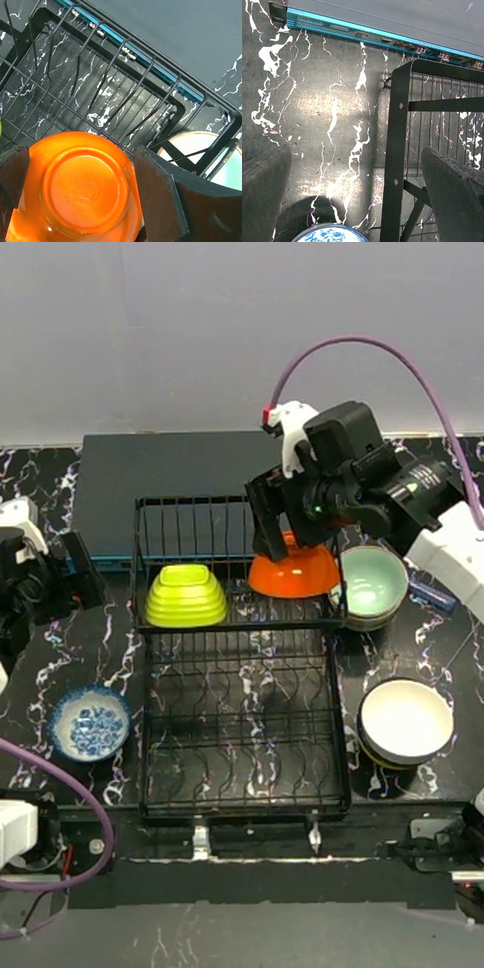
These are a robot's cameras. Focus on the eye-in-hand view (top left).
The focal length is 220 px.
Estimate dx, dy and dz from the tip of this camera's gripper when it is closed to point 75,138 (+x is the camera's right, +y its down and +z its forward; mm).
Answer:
(-3, -7, 2)

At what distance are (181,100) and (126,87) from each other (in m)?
0.099

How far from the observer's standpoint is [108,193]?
135 millimetres

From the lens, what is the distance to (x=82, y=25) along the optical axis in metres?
0.386

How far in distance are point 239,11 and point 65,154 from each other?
0.360m

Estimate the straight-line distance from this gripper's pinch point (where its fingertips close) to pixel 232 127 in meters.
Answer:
0.107

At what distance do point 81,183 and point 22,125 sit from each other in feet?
1.000

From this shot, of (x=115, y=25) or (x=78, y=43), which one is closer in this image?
(x=115, y=25)

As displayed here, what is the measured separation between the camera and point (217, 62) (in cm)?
36.0

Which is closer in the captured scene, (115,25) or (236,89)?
(115,25)

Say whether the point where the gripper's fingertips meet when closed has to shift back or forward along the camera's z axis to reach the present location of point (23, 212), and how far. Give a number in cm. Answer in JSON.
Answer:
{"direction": "back", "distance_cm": 2.4}

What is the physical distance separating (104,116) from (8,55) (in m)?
0.205

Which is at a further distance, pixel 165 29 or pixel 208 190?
pixel 165 29

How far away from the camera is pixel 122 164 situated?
0.498ft

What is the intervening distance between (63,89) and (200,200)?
373 millimetres

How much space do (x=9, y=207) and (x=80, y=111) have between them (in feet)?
1.012

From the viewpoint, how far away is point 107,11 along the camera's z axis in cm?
35.5

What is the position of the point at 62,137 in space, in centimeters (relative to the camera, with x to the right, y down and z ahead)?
(-4.1, 1.1, 14.9)

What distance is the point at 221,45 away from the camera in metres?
0.359

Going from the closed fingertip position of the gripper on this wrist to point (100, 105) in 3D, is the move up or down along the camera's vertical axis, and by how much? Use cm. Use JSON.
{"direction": "up", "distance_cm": 4.9}

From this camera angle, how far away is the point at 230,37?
35.8cm

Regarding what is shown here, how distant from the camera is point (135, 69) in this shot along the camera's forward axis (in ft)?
1.214

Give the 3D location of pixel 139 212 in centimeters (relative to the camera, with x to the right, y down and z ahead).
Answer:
(1.2, 6.0, 14.5)

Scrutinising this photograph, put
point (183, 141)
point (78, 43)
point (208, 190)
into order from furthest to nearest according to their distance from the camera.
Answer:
1. point (78, 43)
2. point (183, 141)
3. point (208, 190)

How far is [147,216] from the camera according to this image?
11.5 centimetres

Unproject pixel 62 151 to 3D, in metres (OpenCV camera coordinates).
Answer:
(-0.038, 0.020, 0.137)

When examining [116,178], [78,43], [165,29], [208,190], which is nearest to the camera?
[208,190]
